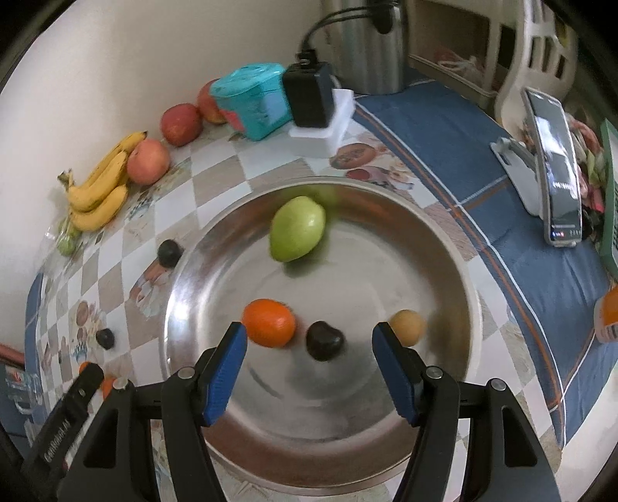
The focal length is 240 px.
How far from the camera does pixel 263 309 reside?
0.15m

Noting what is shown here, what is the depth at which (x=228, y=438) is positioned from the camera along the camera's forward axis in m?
0.14

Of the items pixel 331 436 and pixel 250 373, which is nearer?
pixel 331 436

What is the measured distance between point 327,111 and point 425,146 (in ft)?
0.38

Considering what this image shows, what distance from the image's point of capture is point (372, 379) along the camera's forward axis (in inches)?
5.90

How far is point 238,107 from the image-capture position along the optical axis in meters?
0.22

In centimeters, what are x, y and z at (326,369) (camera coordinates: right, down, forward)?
(1.4, 7.5, 15.9)

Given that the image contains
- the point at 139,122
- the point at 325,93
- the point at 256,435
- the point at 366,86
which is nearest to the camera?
the point at 256,435

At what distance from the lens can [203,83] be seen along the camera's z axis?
300 millimetres

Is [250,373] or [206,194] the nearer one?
[250,373]

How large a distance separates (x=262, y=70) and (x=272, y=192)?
0.551 ft

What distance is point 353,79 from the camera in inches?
10.53

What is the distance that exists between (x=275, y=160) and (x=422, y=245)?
0.605ft

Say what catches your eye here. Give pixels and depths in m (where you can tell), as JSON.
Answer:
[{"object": "steel bowl", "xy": [443, 247], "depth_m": 0.142}, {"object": "kettle", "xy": [370, 43]}, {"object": "small brown fruit", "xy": [407, 327], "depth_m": 0.139}, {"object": "green fruit", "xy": [297, 229], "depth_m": 0.170}, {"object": "stand", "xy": [520, 177]}, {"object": "dark fruit", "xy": [324, 340], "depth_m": 0.148}]

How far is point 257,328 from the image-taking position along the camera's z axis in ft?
0.49

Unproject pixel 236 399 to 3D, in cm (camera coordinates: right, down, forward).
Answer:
(-5.7, 10.6, 16.1)

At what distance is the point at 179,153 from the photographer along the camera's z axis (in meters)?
0.31

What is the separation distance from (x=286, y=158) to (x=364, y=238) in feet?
0.44
